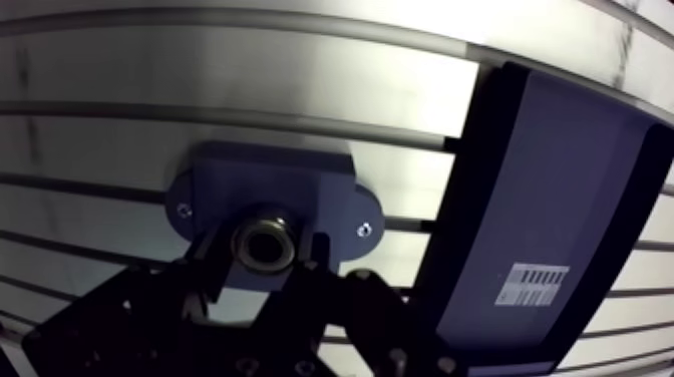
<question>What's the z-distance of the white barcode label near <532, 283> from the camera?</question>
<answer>23.1 centimeters</answer>
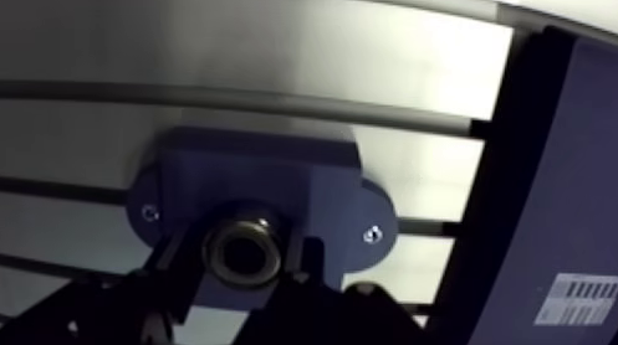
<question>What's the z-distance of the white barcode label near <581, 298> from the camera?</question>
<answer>22.2 centimeters</answer>
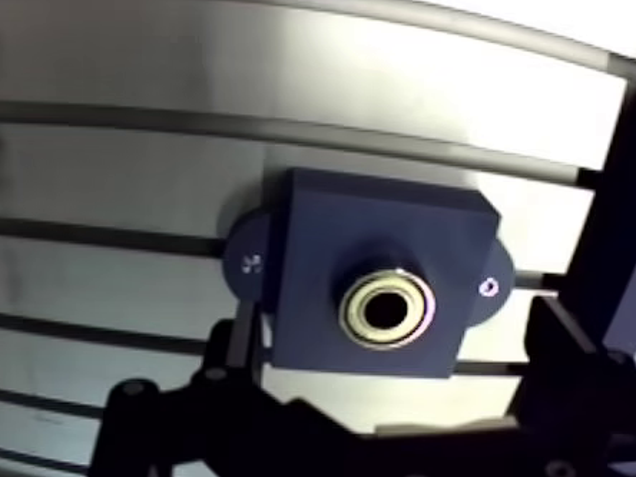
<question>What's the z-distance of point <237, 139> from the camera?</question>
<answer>19.7 centimeters</answer>
